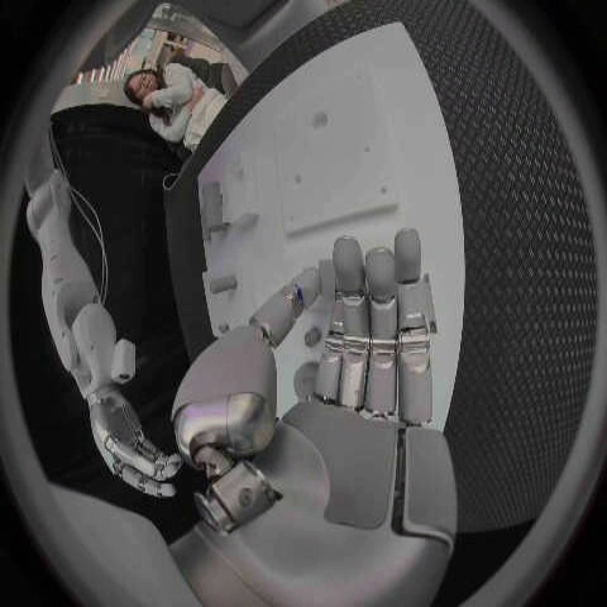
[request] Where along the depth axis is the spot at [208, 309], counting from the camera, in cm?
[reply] around 33.9cm
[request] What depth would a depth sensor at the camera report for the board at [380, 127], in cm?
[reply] around 10.3cm
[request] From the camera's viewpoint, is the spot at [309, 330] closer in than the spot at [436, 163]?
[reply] no
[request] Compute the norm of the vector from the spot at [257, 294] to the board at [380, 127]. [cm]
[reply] around 20.2cm
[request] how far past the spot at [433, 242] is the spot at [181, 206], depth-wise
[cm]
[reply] around 24.1cm
